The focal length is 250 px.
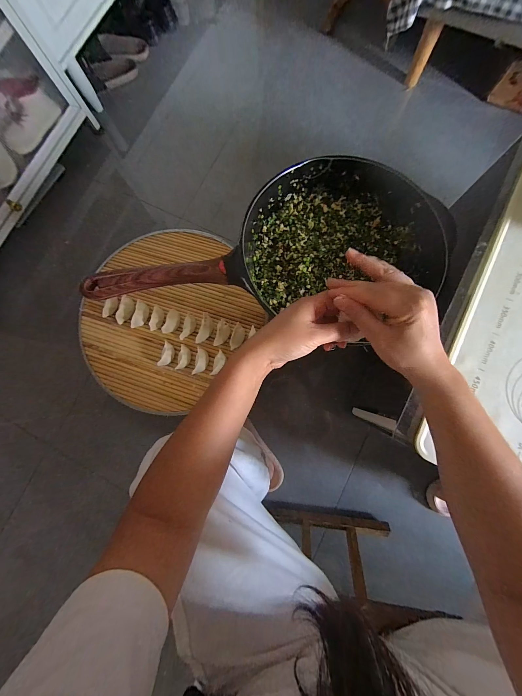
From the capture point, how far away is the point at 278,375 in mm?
676

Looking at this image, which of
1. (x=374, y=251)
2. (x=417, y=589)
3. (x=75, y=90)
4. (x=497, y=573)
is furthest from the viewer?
(x=75, y=90)

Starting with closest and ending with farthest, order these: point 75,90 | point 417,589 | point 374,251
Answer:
point 374,251 → point 417,589 → point 75,90

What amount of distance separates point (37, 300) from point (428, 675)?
0.968 metres

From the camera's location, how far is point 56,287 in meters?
0.688

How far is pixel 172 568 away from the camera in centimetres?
23.2

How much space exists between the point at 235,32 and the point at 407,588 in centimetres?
150.1

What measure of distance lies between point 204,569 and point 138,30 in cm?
113.7

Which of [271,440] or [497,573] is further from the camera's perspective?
[271,440]

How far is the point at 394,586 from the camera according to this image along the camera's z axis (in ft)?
1.756

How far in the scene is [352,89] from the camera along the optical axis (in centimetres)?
69.1

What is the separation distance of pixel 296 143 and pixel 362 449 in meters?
0.840

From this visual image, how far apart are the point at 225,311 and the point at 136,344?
0.687 feet

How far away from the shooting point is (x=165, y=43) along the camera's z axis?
0.688m

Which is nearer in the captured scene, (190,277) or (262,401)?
(190,277)

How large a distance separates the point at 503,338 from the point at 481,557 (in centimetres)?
22.2

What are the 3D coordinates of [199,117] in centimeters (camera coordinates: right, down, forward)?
(-15.7, -58.8, 64.4)

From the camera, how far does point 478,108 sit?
0.665 m

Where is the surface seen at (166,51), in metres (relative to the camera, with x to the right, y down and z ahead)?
(-0.261, -0.822, 0.700)

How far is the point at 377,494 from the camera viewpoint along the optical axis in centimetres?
58.8

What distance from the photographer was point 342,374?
65.8 cm

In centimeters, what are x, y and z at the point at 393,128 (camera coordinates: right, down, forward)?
(37.2, -61.6, 70.8)

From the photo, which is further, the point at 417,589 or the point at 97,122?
the point at 97,122
